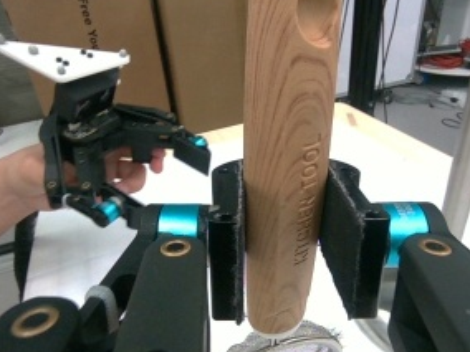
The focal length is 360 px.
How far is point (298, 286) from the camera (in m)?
0.108
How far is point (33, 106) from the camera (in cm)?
245.5
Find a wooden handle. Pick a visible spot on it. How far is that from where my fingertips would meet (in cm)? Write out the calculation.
Where the fingertips would meet: at (273, 197), depth ≈ 11.2 cm
Wooden handle: at (295, 119), depth ≈ 8.2 cm
Forward = object depth − fingertip depth = 8.2 − 11.2 = -3.0 cm
Right of the fingertips ≈ 0.3 cm
Down from the fingertips ≈ -1.9 cm
Total distance = √(forward² + right² + down²) = √((-3.0)² + 0.3² + (-1.9)²) = 3.6 cm
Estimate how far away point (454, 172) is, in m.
0.249
